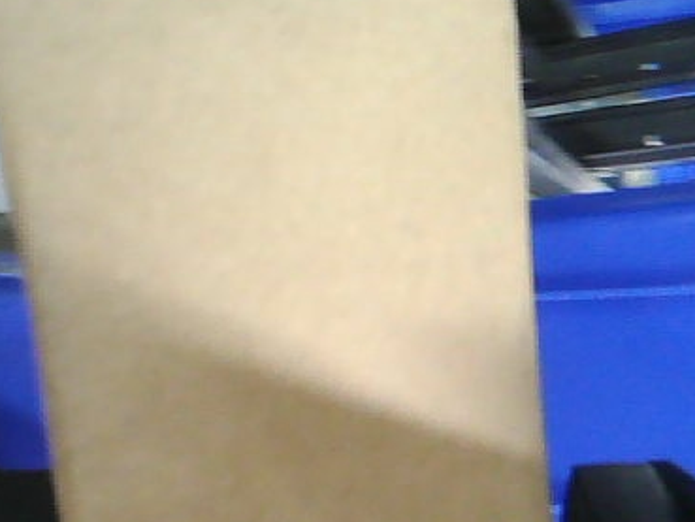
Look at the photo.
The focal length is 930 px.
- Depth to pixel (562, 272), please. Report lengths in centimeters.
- Approximately 30.7 centimeters.
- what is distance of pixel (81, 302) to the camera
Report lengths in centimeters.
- It's 8.6 centimeters away.
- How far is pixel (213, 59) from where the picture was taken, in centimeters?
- Approximately 8.6 centimeters.
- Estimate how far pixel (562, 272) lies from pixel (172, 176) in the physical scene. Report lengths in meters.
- Estimated: 0.237 meters.
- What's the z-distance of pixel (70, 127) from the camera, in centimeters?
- It's roughly 8.5 centimeters from the lens.
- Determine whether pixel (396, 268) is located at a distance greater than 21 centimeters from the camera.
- no
